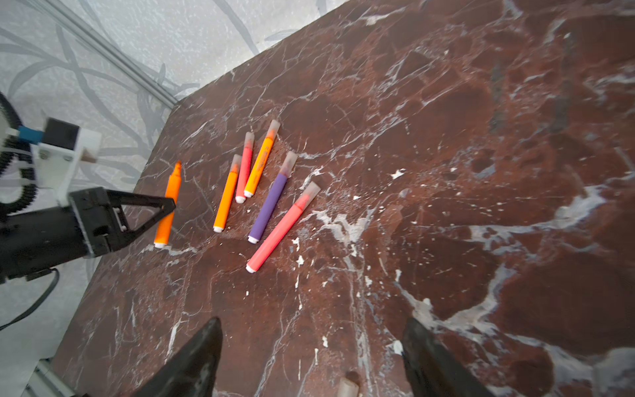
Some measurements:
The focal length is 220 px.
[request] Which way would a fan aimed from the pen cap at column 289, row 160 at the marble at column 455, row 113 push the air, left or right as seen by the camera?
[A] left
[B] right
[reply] B
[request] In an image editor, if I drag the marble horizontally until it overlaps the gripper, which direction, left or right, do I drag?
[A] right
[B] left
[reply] B
